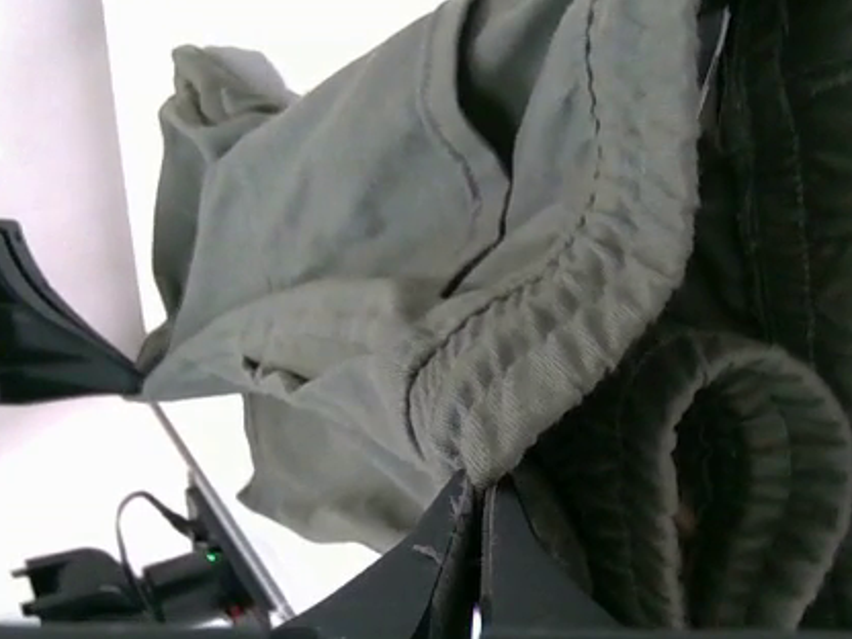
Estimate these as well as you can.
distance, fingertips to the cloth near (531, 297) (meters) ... 0.036
